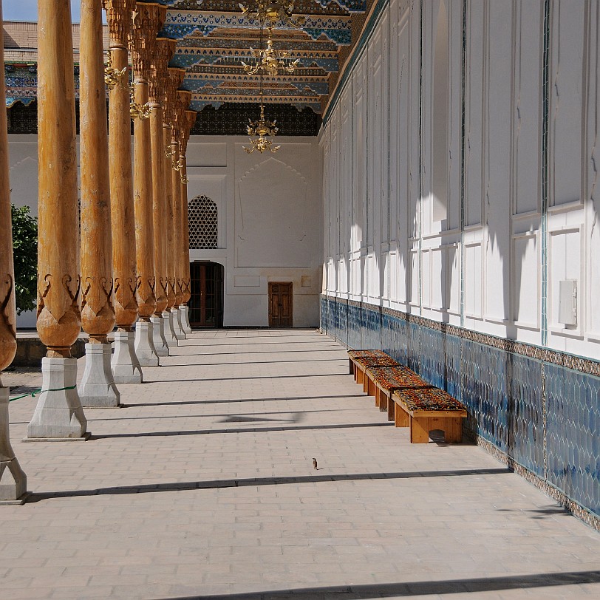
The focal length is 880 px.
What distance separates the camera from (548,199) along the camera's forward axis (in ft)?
18.7

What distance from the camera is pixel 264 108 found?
91.8 ft

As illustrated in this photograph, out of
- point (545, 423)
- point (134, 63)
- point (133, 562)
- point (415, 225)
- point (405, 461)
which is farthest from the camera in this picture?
point (134, 63)

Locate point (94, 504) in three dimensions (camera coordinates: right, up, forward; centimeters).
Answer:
(-128, -128, 553)

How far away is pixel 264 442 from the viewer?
7730mm

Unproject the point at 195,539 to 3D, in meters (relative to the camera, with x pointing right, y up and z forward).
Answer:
(-0.56, -1.28, 4.72)

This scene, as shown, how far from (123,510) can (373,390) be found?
577cm

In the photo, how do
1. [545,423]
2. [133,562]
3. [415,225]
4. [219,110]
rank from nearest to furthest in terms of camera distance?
[133,562]
[545,423]
[415,225]
[219,110]

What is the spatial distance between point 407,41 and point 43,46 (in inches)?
208

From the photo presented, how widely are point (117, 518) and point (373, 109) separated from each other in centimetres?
1055

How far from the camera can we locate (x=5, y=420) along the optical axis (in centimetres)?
551

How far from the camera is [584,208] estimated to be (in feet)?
16.6

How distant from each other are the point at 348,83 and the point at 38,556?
50.9 ft

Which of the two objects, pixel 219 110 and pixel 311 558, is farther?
pixel 219 110

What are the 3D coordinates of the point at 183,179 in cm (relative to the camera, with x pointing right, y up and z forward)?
(-301, 313, 2288)

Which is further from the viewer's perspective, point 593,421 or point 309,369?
point 309,369

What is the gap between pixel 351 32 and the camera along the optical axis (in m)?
17.6

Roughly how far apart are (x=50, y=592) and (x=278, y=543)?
1.24 m

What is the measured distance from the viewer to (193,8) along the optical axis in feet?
55.9

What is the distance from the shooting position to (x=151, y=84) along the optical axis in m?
16.4

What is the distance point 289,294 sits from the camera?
2867 cm

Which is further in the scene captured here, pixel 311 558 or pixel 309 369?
pixel 309 369

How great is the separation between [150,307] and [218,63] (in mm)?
9732
